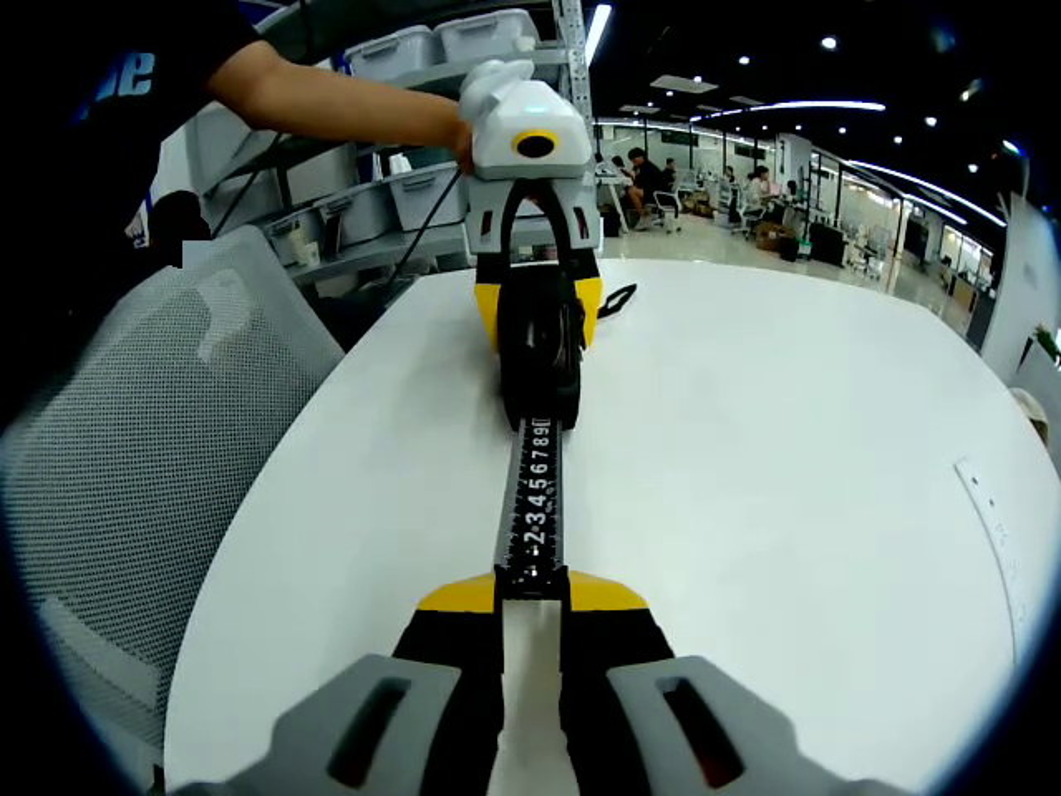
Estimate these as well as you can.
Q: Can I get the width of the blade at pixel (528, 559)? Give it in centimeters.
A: about 2.5 centimeters
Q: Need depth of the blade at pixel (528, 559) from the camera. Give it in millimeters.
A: about 123 millimeters
